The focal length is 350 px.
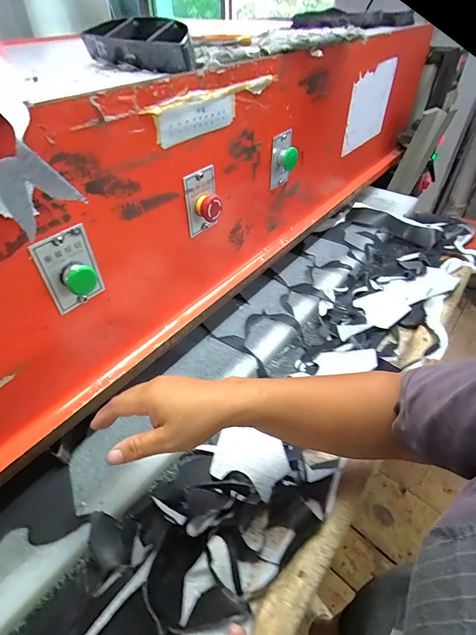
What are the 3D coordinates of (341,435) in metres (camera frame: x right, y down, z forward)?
(0.107, 0.122, 0.358)

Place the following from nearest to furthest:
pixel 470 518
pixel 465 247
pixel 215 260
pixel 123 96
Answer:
pixel 470 518 → pixel 123 96 → pixel 215 260 → pixel 465 247

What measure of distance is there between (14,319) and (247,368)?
1.140 ft

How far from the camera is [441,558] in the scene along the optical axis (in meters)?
0.237

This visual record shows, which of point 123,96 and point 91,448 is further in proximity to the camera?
point 91,448

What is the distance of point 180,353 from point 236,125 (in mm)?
365

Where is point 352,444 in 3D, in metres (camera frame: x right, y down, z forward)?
(0.121, 0.134, 0.363)

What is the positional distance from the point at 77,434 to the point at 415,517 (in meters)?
1.212

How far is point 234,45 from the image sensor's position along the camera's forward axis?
451 millimetres

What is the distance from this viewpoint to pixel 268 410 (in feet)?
1.132

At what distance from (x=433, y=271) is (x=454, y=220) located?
0.931 feet

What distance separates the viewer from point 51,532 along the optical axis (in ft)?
1.338

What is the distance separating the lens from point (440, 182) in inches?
82.93

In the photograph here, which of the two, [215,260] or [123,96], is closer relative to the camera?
[123,96]

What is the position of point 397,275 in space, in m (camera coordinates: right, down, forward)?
(0.363, -0.096, 0.790)

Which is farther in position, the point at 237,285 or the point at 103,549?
the point at 237,285

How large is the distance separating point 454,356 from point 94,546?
191.4 centimetres

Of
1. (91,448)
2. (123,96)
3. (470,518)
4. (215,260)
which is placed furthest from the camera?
(215,260)

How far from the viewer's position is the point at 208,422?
0.331 m

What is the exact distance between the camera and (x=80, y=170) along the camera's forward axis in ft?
1.131

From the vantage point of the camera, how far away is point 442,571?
230 millimetres

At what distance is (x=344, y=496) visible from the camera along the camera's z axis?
41.4 centimetres

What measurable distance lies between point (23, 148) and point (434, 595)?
1.429ft
